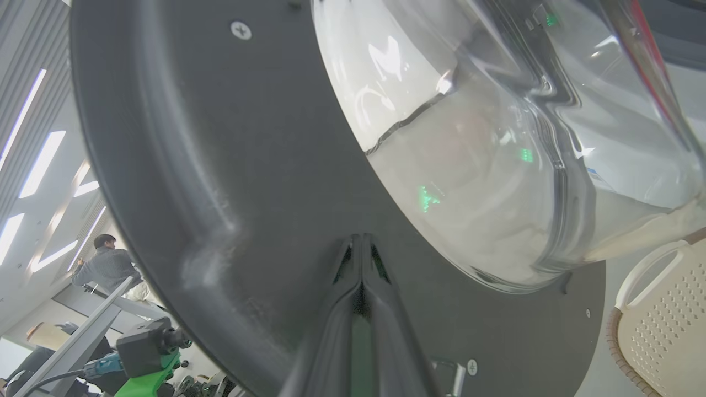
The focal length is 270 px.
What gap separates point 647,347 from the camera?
285mm

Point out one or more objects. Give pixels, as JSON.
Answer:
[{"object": "person", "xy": [107, 264]}]
